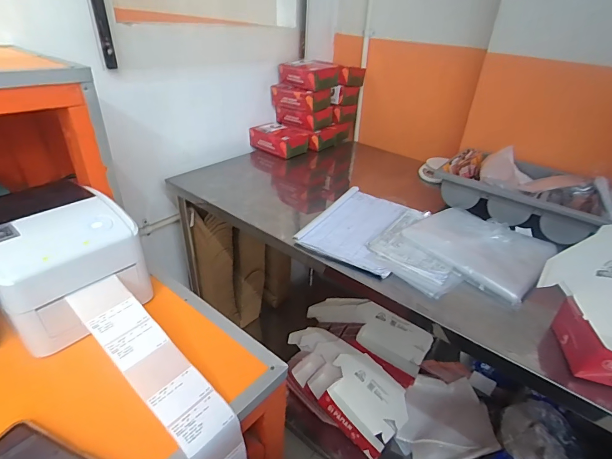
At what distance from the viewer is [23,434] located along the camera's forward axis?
1.221 ft

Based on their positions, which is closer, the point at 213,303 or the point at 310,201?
the point at 213,303

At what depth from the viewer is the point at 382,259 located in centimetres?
68.4

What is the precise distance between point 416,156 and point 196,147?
93.6cm

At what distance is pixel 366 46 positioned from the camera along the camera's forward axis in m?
1.308

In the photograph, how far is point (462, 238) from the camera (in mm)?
736

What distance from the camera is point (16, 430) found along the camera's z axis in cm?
37.5

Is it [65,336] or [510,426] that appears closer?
[65,336]

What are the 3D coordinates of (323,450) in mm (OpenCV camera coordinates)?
(59, 741, 1161)

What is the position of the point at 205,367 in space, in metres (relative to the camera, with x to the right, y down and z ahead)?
(-0.132, 0.183, 0.465)

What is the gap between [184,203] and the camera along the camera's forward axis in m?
1.011

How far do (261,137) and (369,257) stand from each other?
665 mm

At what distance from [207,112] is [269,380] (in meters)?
0.849

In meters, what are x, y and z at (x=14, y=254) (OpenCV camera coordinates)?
(-0.339, 0.030, 0.419)

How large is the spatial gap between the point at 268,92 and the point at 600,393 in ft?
3.780

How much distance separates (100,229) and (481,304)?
622 millimetres

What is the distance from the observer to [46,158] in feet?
2.445

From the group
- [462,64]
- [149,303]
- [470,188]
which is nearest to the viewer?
[149,303]

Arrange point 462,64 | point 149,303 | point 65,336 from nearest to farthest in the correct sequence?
point 65,336 < point 149,303 < point 462,64

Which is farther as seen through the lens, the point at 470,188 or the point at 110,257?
the point at 470,188

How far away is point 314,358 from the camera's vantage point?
1.250 meters

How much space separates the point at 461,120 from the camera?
118.5cm

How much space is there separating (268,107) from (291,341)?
0.840 meters
